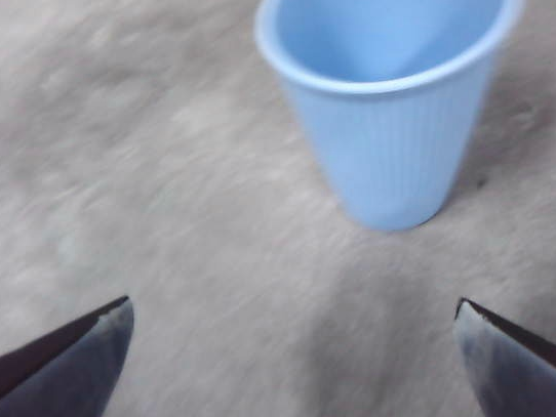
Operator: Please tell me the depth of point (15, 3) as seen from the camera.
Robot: 451 mm
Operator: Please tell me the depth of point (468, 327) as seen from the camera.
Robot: 123 mm
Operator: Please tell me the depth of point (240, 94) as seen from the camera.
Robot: 306 mm
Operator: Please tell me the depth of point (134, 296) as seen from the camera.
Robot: 240 mm
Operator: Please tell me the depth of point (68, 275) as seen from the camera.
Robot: 258 mm
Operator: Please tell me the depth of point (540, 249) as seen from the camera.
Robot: 203 mm
